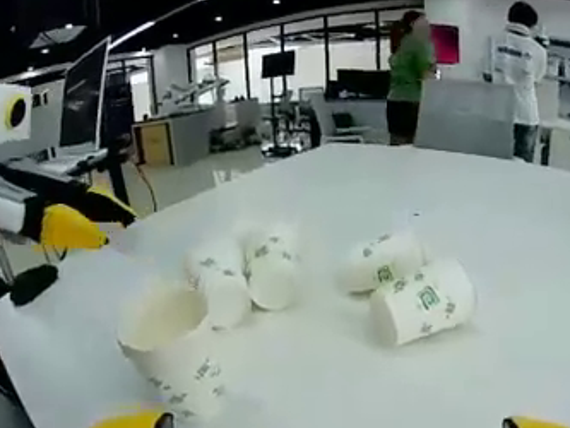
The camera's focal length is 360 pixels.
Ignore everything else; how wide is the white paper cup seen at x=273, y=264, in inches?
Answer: 2.1 in
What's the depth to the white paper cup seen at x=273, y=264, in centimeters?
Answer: 36.6 cm
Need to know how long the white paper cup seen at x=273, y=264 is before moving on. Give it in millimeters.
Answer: 91 mm
